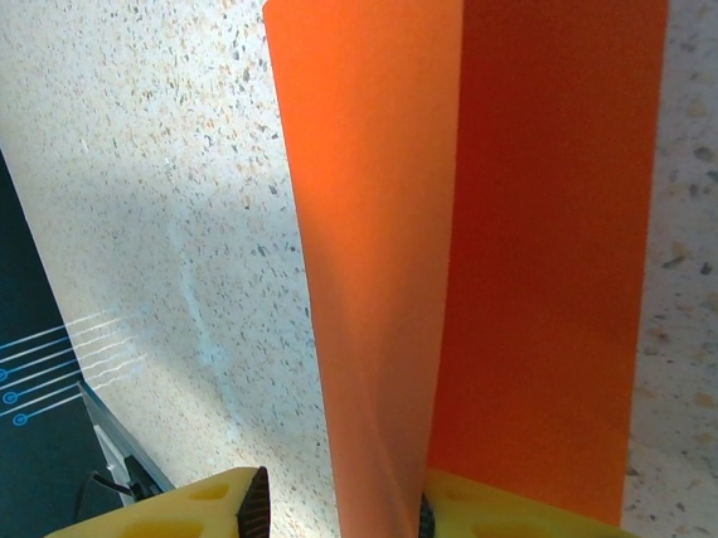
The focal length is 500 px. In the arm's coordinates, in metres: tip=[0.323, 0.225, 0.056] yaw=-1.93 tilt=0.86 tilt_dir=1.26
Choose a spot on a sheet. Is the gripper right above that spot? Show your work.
Sheet: at (528, 251)
Spot straight below the gripper: (463, 399)
Offset right in the picture ≈ 0.007 m
Offset up in the picture ≈ 0.039 m
Picture right, in the arm's axes = (cos(yaw), sin(yaw)) = (cos(-1.93), sin(-1.93)) = (-0.352, -0.936)
Picture up, in the arm's axes = (-sin(yaw), cos(yaw)) = (0.936, -0.352)
Move = offset right × picture right + offset up × picture up = 0.007 × (-0.352, -0.936) + 0.039 × (0.936, -0.352) = (0.034, -0.020) m
Target = tip + move = (0.323, 0.225) + (0.034, -0.020) = (0.357, 0.205) m
Length of the move = √(0.034² + (-0.020)²) = 0.039 m
Lined up (within 0.02 m)? 0.039 ≥ 0.02, so no
